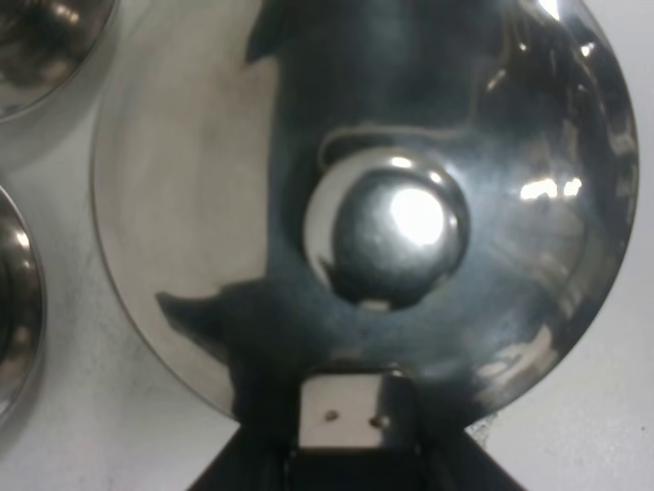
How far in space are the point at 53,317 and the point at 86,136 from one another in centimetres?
5.5

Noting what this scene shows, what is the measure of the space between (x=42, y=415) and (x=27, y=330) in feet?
0.084

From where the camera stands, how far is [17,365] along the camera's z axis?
7.34 inches

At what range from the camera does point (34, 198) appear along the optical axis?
0.619ft

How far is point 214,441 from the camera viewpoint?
0.184 meters

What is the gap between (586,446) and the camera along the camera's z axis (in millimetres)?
183

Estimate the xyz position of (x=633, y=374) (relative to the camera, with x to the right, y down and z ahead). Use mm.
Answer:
(88, 37, 183)

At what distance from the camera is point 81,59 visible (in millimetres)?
190

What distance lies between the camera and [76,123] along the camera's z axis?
0.189 metres

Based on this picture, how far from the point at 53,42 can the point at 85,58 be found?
0.011m

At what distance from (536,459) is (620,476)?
2.3 cm

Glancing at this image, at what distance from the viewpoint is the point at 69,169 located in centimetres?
18.8

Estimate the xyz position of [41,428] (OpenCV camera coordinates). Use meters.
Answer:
(-0.086, 0.053, 0.186)

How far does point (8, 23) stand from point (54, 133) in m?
0.036

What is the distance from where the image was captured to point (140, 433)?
0.603 feet

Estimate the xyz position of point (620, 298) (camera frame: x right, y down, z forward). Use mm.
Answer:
(85, 15, 183)

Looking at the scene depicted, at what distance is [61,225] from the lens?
188mm

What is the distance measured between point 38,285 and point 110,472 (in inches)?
2.33
